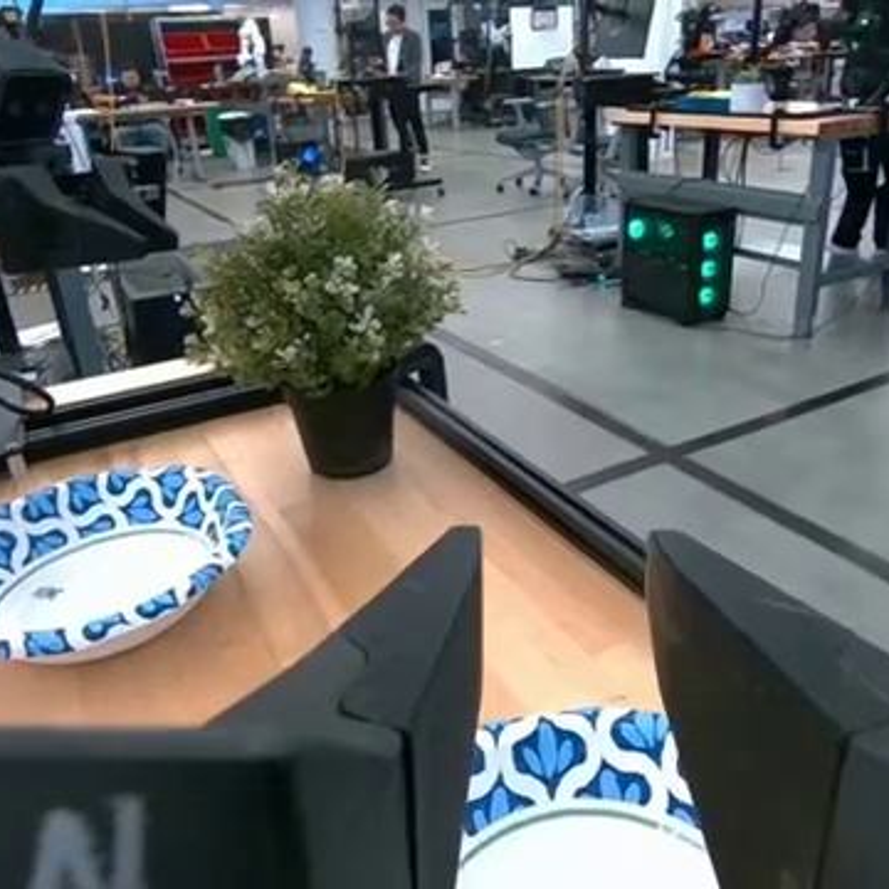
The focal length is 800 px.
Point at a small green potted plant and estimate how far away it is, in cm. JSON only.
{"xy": [327, 295], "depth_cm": 50.7}
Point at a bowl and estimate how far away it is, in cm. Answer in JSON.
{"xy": [70, 576], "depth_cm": 50.4}
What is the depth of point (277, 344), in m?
0.510
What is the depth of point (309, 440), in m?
0.596
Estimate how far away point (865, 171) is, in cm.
386.4
